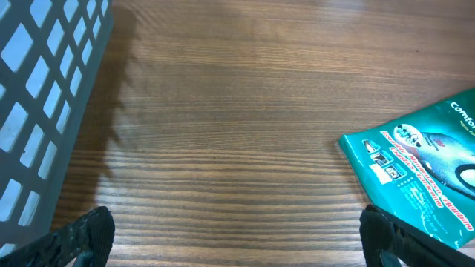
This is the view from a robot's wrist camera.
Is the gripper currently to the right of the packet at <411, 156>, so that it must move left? no
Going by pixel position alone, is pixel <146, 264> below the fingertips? Yes.
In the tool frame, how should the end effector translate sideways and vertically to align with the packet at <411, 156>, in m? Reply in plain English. Shift 0.184m right and 0.061m down.
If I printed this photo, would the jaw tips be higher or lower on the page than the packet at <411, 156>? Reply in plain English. The jaw tips are lower in the photo.
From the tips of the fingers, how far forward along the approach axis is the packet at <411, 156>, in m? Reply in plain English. Roughly 0.148m ahead of the tips.
